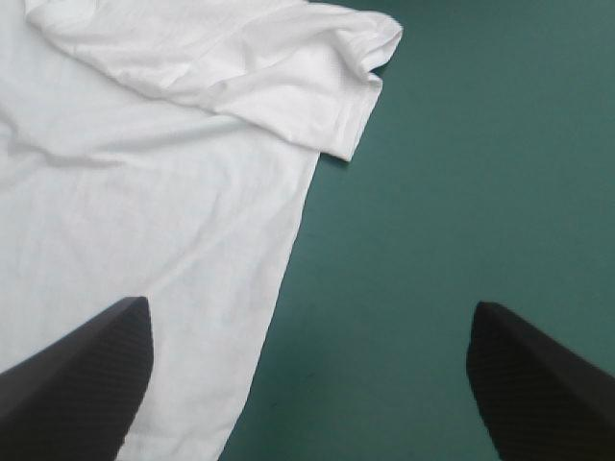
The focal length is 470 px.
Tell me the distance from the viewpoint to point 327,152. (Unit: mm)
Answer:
389 mm
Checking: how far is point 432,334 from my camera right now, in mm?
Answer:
357 mm
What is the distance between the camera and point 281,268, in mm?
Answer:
356 mm
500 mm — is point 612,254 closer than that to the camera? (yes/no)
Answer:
Yes
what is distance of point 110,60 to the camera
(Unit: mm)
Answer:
395 mm
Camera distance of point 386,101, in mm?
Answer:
409 mm
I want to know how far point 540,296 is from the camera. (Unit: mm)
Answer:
370 mm
